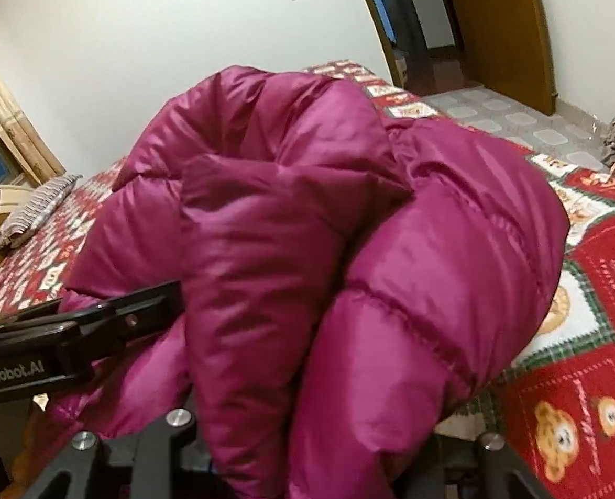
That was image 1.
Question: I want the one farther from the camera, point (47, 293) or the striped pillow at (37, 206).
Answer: the striped pillow at (37, 206)

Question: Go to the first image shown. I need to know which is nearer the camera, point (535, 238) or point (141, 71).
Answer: point (535, 238)

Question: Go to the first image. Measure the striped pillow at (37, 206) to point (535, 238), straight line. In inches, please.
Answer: 71.1 in

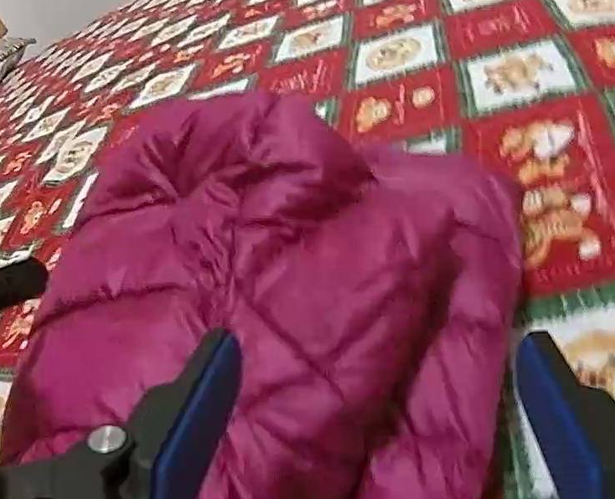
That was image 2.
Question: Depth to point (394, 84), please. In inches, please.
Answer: 15.6 in

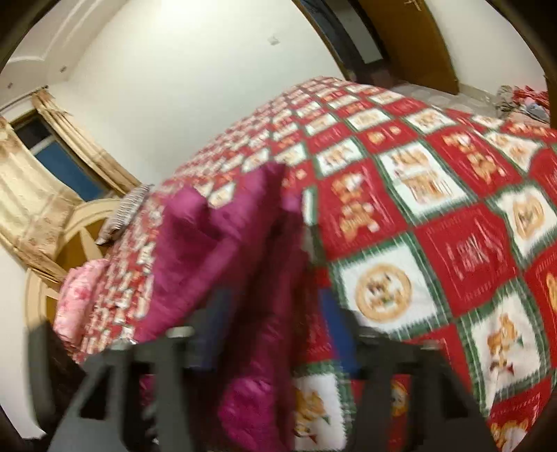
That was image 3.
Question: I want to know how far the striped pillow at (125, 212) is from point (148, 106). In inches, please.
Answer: 49.3 in

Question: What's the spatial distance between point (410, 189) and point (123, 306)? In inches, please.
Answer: 28.4 in

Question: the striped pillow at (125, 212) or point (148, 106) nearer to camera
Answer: the striped pillow at (125, 212)

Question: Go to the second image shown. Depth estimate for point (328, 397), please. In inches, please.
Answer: 6.2 in

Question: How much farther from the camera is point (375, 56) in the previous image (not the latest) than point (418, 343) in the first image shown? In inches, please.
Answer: 14.9 in

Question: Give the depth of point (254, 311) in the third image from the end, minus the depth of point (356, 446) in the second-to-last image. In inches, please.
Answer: -3.7 in

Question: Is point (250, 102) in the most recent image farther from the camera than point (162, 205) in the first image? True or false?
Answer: true

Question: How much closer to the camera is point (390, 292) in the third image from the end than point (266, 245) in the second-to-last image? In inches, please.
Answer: 5.0 in

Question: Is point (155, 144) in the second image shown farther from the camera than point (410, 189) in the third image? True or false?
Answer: true

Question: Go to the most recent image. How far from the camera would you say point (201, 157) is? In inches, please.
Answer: 43.3 in

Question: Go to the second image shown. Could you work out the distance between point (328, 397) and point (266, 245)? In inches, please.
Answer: 2.5 in

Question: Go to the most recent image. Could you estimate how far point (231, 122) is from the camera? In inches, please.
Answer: 76.5 in

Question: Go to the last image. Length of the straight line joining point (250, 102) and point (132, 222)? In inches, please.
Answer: 61.4 in

